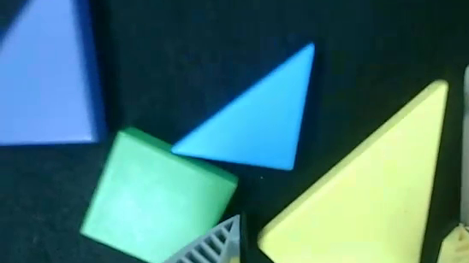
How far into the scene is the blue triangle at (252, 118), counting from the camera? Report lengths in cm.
Roughly 10 cm.
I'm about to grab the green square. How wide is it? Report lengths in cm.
Roughly 3 cm.
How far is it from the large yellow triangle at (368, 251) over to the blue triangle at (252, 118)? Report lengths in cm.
Roughly 5 cm.
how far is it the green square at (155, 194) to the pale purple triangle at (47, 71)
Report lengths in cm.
Roughly 4 cm.
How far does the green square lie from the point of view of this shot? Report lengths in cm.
Roughly 11 cm.
